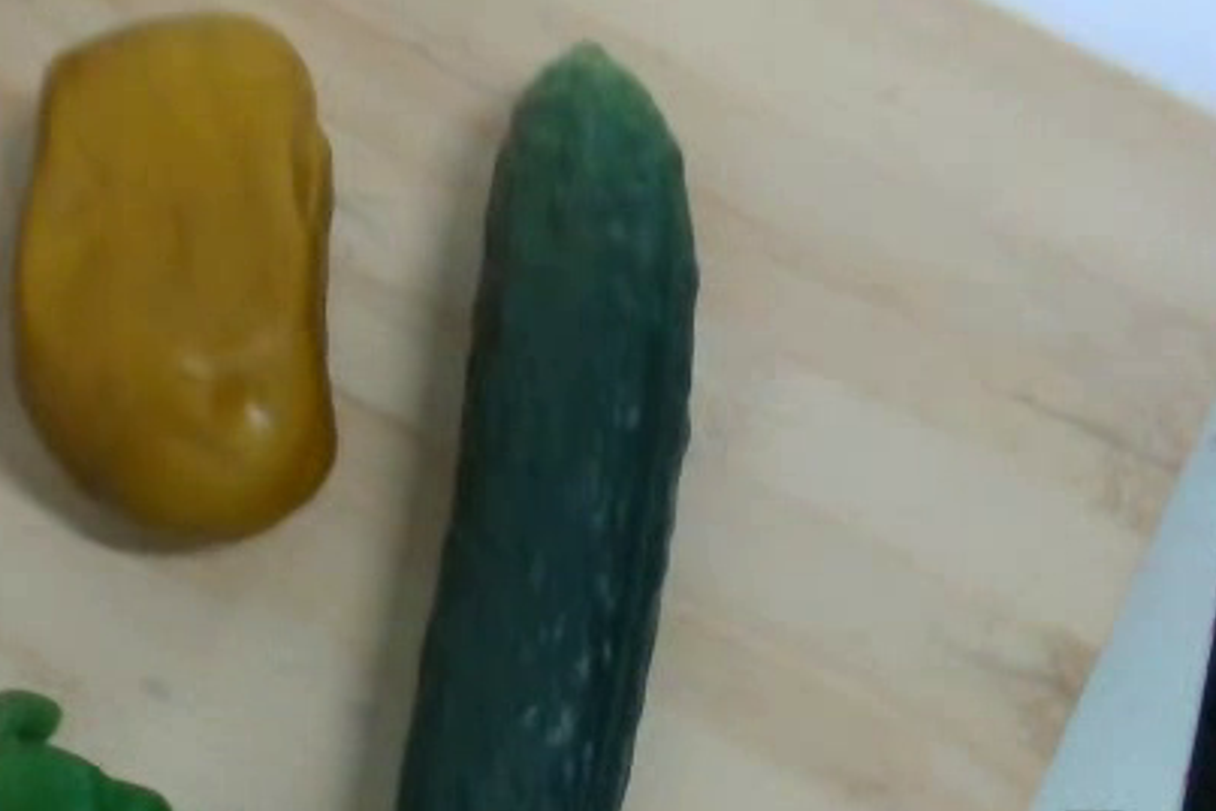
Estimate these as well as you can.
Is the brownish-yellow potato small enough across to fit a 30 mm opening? No.
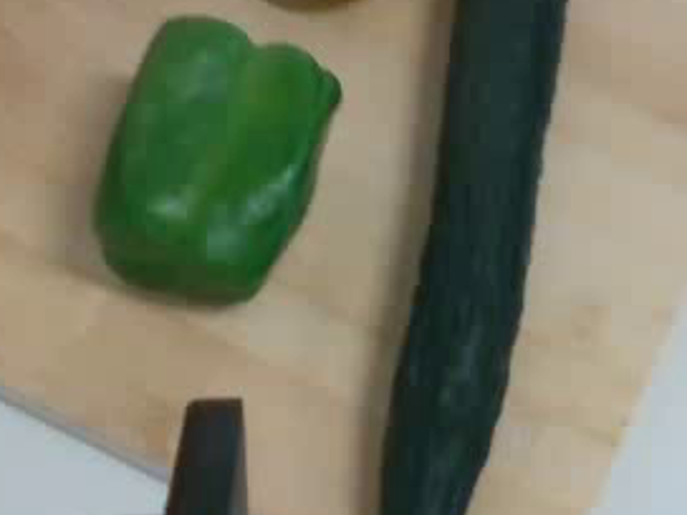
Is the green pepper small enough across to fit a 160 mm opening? Yes.
